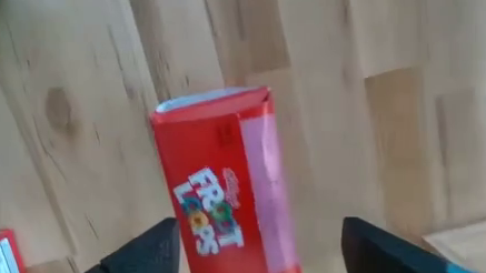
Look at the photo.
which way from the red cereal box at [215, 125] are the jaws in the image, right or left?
right
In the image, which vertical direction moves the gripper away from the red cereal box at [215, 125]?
down
